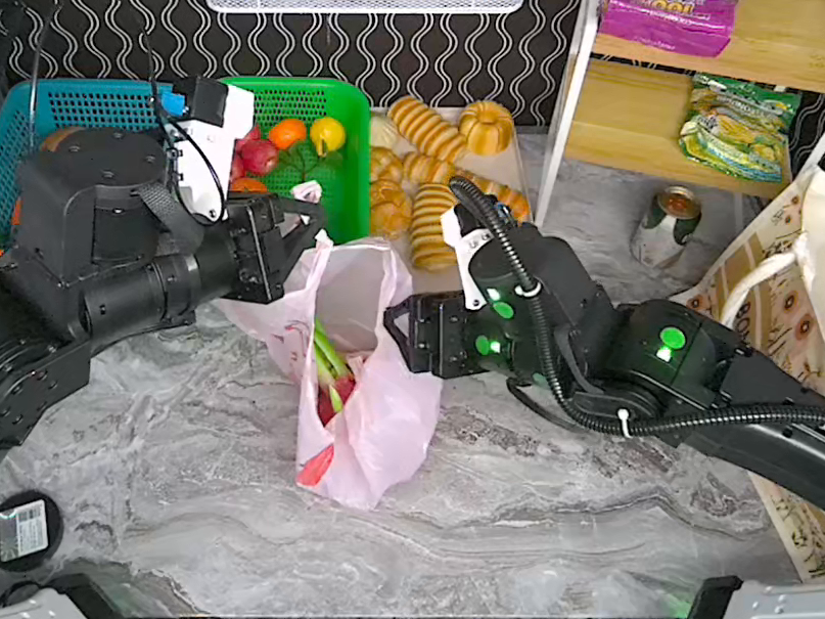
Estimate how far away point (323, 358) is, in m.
0.82
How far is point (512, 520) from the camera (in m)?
0.85
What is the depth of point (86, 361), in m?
0.40
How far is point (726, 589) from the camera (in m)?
0.68
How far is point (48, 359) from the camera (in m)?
0.38
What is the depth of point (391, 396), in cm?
74.5
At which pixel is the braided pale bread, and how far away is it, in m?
(387, 168), 1.131 m
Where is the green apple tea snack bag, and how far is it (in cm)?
(739, 128), 97.4 cm
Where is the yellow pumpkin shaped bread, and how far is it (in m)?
(487, 128), 1.181 m
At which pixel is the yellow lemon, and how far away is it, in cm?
(326, 134), 115.9 cm
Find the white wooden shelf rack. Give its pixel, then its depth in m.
(800, 35), 0.871 m
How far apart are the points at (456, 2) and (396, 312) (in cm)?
44.3
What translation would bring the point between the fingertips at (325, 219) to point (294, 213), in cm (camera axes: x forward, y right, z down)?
-3.2, -2.1, -0.5
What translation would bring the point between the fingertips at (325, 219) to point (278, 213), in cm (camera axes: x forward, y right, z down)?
-8.9, -2.8, -0.5
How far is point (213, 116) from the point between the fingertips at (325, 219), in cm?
12.2
